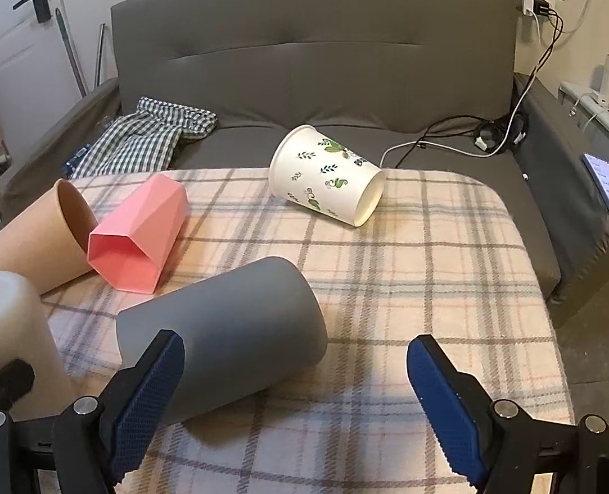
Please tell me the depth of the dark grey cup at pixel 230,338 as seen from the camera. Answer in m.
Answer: Around 0.157 m.
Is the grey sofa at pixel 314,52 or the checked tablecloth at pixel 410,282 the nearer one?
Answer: The checked tablecloth.
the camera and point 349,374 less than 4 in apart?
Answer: no
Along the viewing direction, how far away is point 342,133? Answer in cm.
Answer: The camera is 82.6 cm from point 342,133.
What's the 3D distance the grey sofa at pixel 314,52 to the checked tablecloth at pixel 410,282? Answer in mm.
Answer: Roughly 722 mm.
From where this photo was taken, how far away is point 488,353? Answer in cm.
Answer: It's about 19.7 cm away.
